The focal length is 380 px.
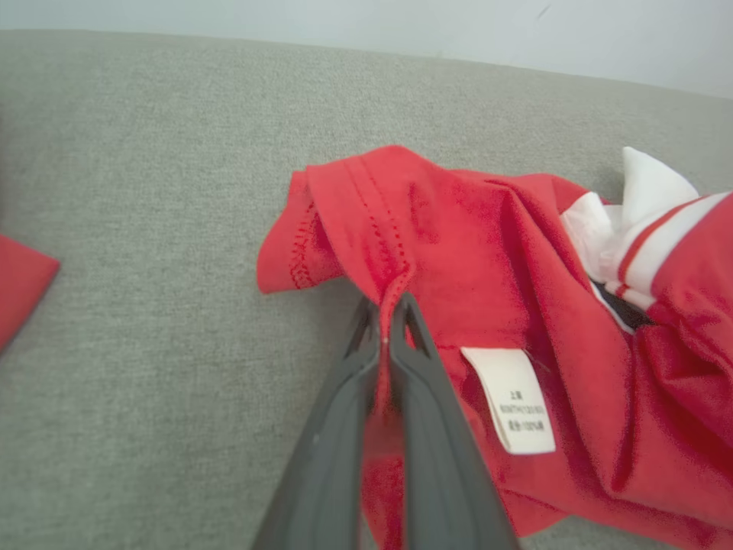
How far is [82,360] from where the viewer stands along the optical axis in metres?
0.118

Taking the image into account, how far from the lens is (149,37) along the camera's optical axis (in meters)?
0.243

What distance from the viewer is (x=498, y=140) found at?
0.216 meters

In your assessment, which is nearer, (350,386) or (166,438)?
(350,386)

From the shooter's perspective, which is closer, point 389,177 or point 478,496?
point 478,496

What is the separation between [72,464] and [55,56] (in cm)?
23.8

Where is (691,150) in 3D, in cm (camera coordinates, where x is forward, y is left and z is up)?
(25.5, -23.9, 9.1)

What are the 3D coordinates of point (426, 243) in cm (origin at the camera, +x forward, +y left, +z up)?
(11.7, -1.9, 1.0)

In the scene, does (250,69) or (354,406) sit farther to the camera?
(250,69)

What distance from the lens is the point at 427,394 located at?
6.9 centimetres

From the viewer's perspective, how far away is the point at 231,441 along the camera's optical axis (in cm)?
11.3

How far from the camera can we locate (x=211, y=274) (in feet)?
0.458

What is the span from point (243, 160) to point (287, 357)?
0.327 feet

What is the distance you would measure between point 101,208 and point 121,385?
0.076 metres

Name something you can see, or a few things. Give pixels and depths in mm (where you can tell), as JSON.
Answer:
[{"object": "label", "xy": [516, 396]}, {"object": "garment", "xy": [579, 321], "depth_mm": 115}]

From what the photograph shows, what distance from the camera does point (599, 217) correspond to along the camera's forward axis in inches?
5.69

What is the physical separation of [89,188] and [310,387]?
12.5 cm

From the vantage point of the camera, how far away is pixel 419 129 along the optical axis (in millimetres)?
209
